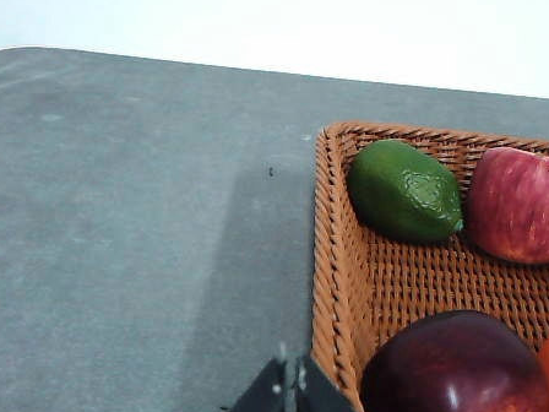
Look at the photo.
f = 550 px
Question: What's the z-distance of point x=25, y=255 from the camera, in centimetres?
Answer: around 34.6 centimetres

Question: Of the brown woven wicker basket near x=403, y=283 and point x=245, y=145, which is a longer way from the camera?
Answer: point x=245, y=145

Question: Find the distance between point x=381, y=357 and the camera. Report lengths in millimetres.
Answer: around 217 millimetres

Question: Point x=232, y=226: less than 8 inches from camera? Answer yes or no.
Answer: no

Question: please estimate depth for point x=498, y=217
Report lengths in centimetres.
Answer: around 33.1 centimetres

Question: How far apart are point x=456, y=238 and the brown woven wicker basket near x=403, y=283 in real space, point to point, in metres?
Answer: around 0.068 metres

